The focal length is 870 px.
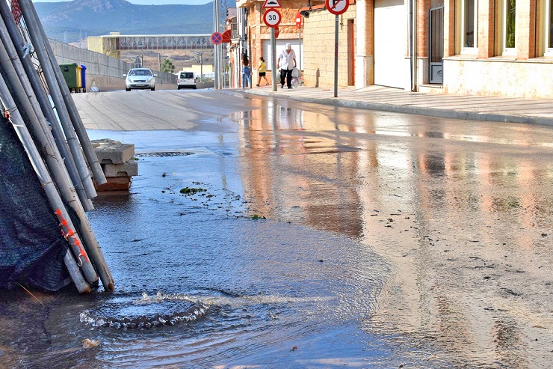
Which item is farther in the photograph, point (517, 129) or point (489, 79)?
point (489, 79)

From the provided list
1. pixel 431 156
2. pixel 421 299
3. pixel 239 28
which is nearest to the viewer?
pixel 421 299

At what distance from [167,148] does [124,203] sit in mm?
4918

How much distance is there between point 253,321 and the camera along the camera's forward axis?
4.69 meters

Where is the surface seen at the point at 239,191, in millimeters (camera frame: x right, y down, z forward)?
(-390, 71, 9158)

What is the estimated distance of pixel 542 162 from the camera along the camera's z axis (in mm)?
10660

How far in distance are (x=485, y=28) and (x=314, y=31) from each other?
15.3 meters

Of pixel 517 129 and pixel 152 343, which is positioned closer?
pixel 152 343

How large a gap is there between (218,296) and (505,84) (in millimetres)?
19469

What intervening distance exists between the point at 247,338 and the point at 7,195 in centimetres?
180

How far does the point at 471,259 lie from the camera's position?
5.97 metres

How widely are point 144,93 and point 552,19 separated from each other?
1676cm

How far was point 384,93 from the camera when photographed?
27.8 metres

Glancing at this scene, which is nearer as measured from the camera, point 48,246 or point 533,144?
point 48,246

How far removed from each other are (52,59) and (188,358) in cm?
256

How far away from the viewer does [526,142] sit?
12986mm

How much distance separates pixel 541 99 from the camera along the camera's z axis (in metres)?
21.3

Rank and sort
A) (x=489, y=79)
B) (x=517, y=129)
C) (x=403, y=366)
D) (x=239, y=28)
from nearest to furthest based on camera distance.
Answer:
(x=403, y=366), (x=517, y=129), (x=489, y=79), (x=239, y=28)

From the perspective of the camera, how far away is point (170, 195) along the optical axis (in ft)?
29.6

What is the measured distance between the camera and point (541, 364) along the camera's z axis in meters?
3.92

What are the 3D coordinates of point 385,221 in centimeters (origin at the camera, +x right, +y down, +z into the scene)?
(92, 32, 737)

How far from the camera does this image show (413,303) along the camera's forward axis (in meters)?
4.94

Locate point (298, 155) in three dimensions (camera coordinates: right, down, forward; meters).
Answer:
(0.31, -0.41, 12.15)
